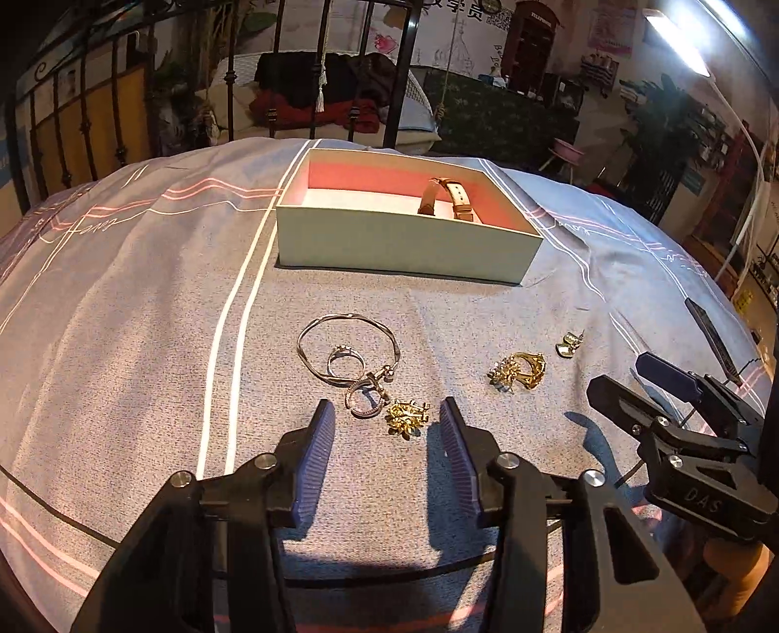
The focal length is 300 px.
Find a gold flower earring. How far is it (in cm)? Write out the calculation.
Pixel: (406, 418)
Edges: (385, 415), (426, 424)
Apparent size = √((426 - 385)² + (424 - 415)²) = 42 px
Physical size ≈ 2.0 cm
Depth = focal length × physical size / apparent size = 300 × 2.0 / 42 = 14.3 cm
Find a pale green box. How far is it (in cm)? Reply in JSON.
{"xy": [409, 243], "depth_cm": 20.2}
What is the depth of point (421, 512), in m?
0.10
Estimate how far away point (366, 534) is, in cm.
9.5
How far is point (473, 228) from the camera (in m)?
0.20
